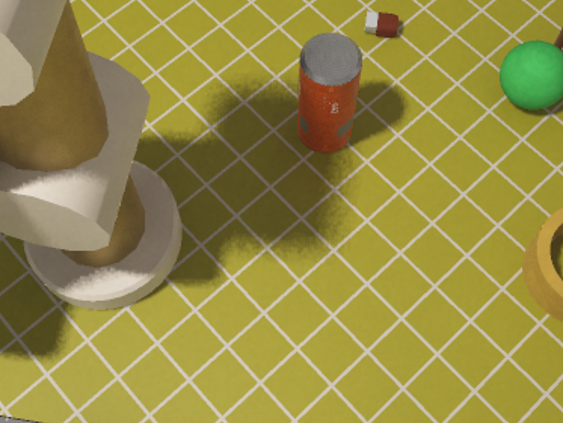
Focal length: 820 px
What's the depth of the point at column 366, row 114 in this frame, in centimeters? Answer: 81.5
distance camera the point at column 92, row 32
[centimeters] Answer: 85.2
depth of the point at column 353, row 91
[centimeters] Answer: 70.4
